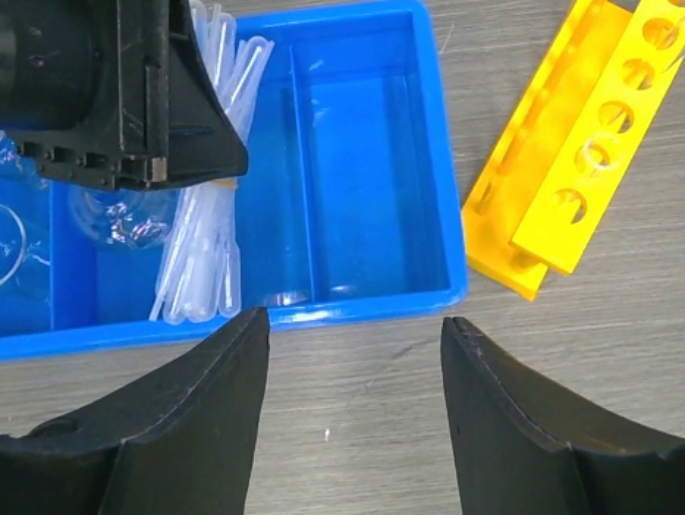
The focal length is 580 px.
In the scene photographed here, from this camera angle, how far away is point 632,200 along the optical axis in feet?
1.366

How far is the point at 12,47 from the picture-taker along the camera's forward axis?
0.179m

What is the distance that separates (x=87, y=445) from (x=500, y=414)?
0.186 ft

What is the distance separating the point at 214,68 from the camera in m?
0.296

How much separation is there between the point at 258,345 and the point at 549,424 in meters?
0.080

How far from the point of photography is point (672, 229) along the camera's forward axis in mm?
411

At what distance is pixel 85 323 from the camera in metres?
0.400

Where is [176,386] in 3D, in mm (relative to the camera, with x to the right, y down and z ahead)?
(-28, 22, 96)

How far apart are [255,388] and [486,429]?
0.200ft

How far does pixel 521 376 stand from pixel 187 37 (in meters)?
0.204

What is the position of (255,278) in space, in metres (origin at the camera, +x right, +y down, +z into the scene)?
(-0.062, 0.015, 0.419)

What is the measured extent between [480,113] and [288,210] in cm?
16.4

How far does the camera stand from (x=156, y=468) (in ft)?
0.241

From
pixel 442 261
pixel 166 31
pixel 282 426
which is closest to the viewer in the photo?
pixel 166 31

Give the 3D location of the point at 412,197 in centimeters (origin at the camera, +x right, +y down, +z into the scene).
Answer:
(5.2, -4.4, 42.4)

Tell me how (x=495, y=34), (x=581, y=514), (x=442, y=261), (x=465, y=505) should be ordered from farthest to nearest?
1. (x=495, y=34)
2. (x=442, y=261)
3. (x=465, y=505)
4. (x=581, y=514)

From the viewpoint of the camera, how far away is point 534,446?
6.9 centimetres

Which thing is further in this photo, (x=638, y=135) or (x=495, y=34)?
(x=495, y=34)

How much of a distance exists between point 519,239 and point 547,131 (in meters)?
0.123

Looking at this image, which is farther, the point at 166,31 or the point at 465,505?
the point at 166,31

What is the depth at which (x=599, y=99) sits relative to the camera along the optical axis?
339mm

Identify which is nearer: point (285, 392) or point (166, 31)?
point (166, 31)

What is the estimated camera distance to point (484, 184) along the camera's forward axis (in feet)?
1.348
